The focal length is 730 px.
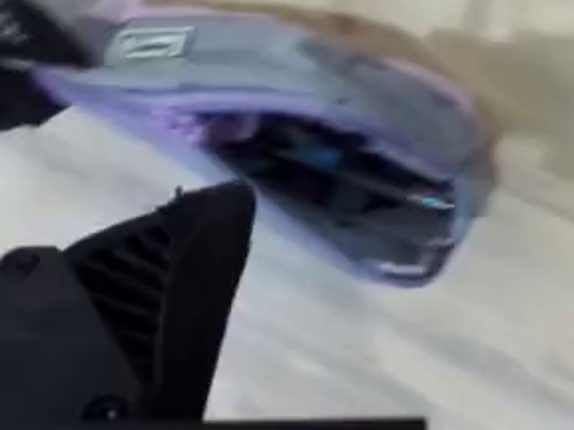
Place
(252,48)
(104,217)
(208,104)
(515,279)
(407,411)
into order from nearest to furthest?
(208,104) → (252,48) → (515,279) → (407,411) → (104,217)

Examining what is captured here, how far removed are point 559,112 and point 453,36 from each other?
0.210 feet

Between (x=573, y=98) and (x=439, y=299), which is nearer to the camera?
(x=573, y=98)

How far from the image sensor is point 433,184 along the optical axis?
1.122 ft

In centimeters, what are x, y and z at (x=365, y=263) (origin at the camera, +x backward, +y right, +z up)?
(-34.3, 3.7, -2.3)

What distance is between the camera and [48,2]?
436 millimetres

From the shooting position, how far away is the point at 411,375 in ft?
1.44

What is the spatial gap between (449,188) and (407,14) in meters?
0.09

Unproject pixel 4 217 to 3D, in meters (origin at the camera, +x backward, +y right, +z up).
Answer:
(-0.522, -0.182, 0.000)

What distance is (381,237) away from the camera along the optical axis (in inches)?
13.86

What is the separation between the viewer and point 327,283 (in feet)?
1.43

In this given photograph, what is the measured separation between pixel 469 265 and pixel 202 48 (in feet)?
0.59

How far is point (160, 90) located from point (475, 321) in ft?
0.69

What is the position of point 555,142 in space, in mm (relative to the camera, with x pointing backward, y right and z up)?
(-345, 132, 35)

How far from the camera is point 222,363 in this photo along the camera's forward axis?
49.7 cm

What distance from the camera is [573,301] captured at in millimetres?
375

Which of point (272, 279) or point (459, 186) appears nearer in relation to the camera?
point (459, 186)

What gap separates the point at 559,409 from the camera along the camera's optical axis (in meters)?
0.41

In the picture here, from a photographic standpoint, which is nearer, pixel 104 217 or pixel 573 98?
pixel 573 98

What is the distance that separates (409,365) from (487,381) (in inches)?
1.84

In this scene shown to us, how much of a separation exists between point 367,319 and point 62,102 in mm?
204

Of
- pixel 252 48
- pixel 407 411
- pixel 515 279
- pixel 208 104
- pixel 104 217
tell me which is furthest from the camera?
pixel 104 217

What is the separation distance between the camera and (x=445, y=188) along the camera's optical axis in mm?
338
